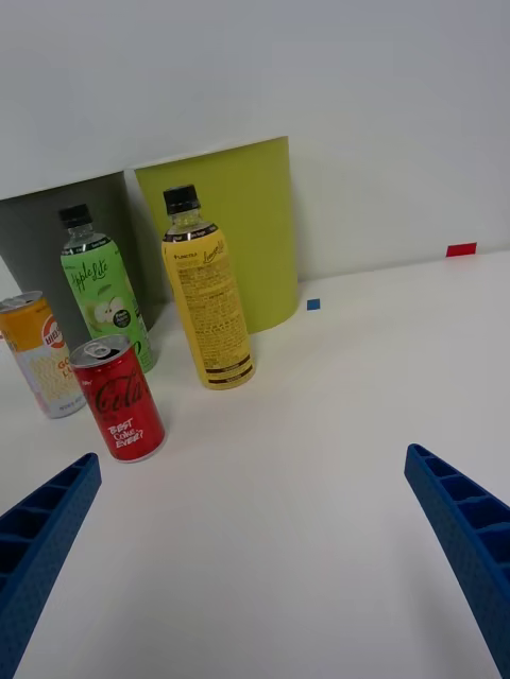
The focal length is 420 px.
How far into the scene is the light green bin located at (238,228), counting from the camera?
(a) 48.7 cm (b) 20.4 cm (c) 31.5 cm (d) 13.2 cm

(a) 48.7 cm

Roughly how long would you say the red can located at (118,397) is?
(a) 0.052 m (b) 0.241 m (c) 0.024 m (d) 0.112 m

(d) 0.112 m

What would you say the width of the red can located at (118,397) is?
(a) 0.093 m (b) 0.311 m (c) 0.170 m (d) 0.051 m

(d) 0.051 m

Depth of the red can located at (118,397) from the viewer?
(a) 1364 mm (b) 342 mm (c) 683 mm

(b) 342 mm

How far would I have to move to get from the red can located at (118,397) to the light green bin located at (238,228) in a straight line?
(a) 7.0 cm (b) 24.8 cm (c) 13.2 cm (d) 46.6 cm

(b) 24.8 cm

